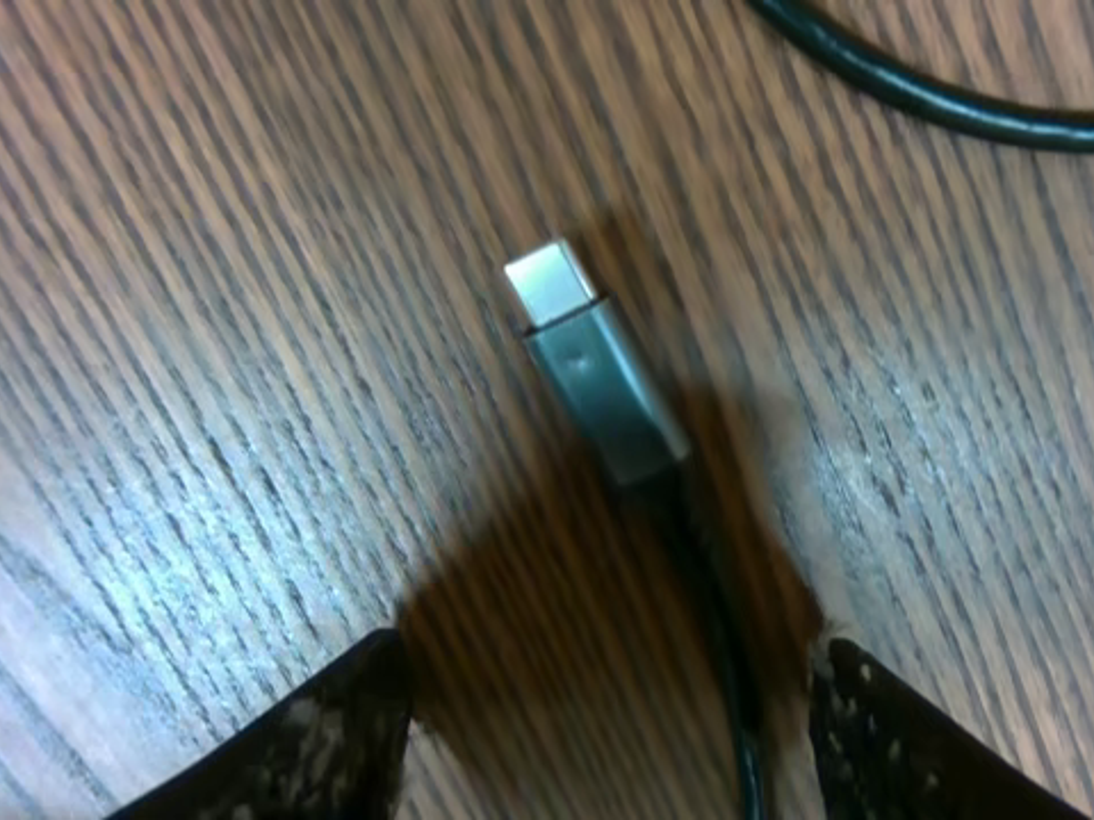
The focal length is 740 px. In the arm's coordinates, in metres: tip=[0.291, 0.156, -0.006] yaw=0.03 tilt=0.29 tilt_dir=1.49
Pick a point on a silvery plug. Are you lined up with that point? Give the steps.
Silvery plug: pixel (598, 370)
Spot straight below the gripper: (612, 659)
Error right in the picture ≈ -0.003 m
Error up in the picture ≈ 0.039 m
Picture right, in the arm's axes = (cos(yaw), sin(yaw)) = (cos(0.03), sin(0.03)) = (1.000, 0.030)
Picture up, in the arm's axes = (-sin(yaw), cos(yaw)) = (-0.030, 1.000)
Move = error right × picture right + error up × picture up = -0.003 × (1.000, 0.030) + 0.039 × (-0.030, 1.000) = (-0.004, 0.039) m
Goal = tip + move = (0.291, 0.156) + (-0.004, 0.039) = (0.287, 0.195) m
Distance to move = √((-0.004)² + 0.039²) = 0.039 m
Lined up (within 0.02 m)? 0.039 ≥ 0.02, so no
